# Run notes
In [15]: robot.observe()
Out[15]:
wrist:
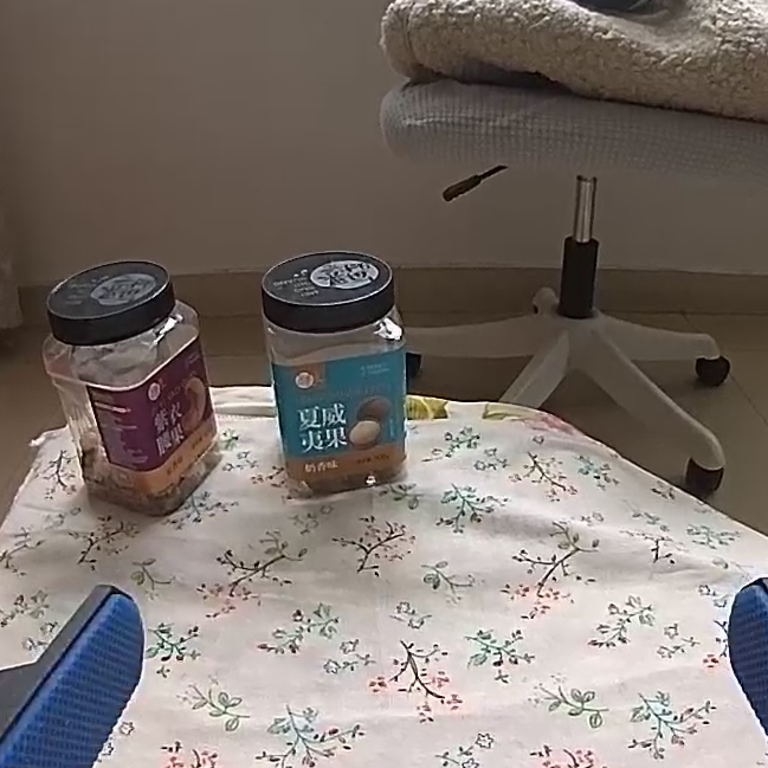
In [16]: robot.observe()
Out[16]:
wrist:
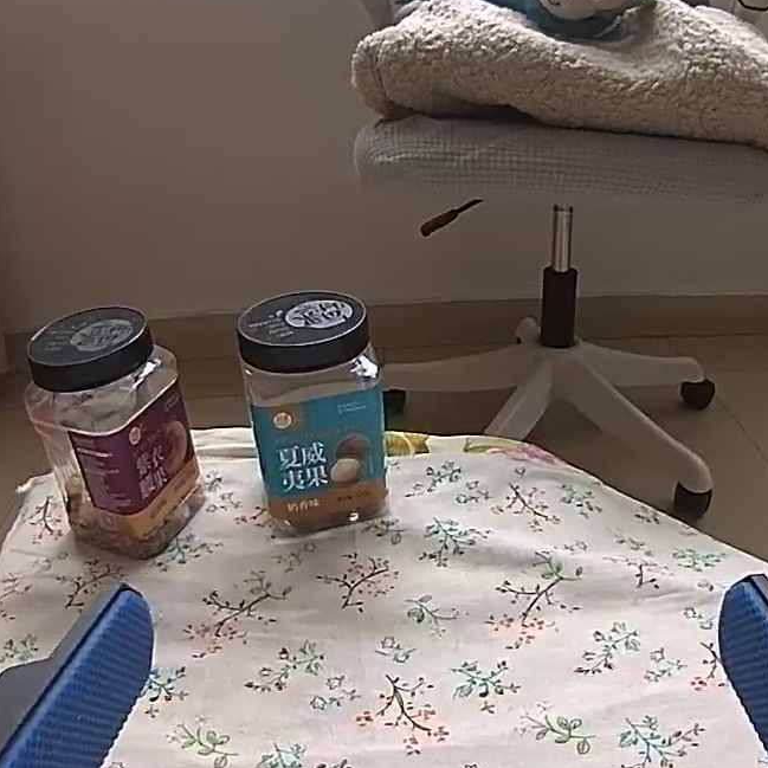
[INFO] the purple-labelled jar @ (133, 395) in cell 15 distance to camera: 18 inches.
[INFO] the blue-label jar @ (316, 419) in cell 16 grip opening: 4 inches.
